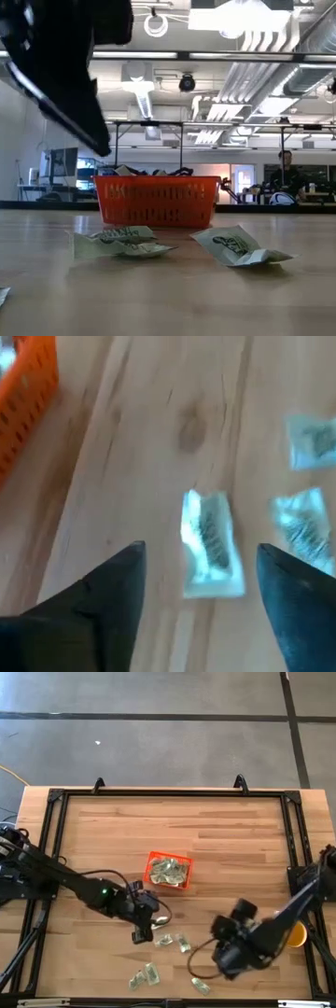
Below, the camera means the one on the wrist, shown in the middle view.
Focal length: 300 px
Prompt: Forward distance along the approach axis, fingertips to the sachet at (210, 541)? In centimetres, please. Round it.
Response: 6cm

